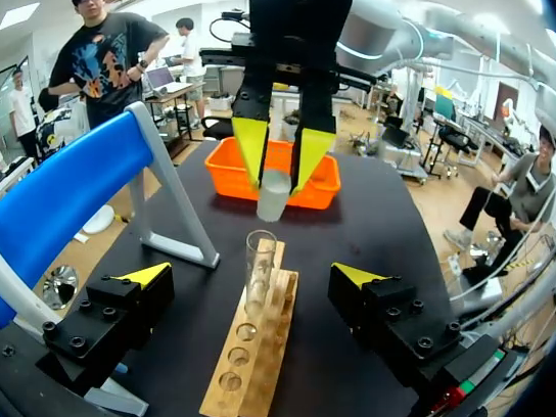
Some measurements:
[request] With the gripper opened to 0.007 metres, will the pale stopper at x=272, y=196 fit between the fingers? (Y/N)
[reply] N
[request] Please tell me how long the pale stopper at x=272, y=196 is. [meters]
[reply] 0.031 metres
[request] In this picture, how far from the camera is the pale stopper at x=272, y=196 (meters)?
[reply] 0.117 metres
